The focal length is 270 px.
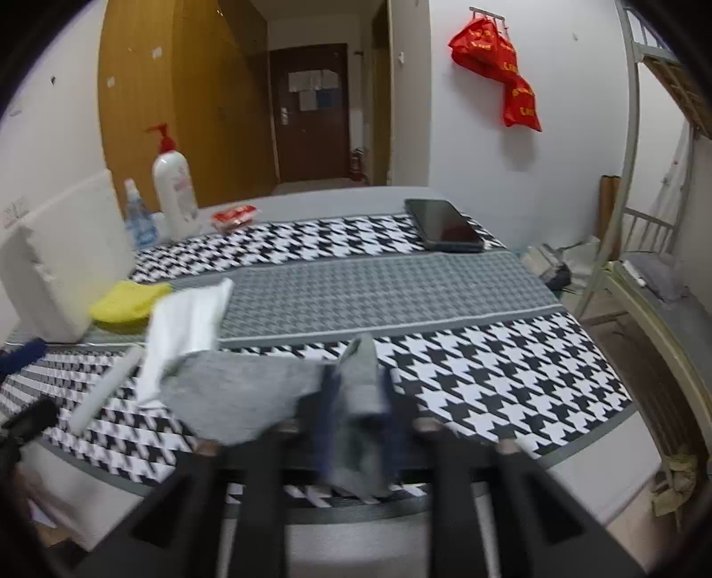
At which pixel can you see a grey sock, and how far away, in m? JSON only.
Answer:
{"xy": [240, 400], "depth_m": 0.137}

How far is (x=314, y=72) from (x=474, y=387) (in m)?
3.885

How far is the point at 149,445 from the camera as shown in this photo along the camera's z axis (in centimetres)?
11.9

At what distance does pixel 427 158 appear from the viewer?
1.133 metres

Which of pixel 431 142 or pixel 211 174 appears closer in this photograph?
pixel 431 142

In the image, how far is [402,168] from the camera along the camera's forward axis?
1581 mm

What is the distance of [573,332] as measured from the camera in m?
0.184

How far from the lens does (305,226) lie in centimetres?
35.7

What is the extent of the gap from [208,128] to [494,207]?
179.4 centimetres

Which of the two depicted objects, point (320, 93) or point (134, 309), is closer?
point (134, 309)

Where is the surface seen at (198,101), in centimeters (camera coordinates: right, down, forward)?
(-94.4, -120.6, 108.3)

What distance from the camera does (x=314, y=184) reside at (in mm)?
3306

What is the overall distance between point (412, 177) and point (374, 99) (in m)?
1.409

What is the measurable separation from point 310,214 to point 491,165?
3.876 ft

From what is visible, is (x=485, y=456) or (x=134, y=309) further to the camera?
(x=134, y=309)

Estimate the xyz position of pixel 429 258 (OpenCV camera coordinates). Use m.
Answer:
(0.076, -0.046, 0.278)

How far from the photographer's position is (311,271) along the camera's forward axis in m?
0.265

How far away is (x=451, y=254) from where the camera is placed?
0.287 metres
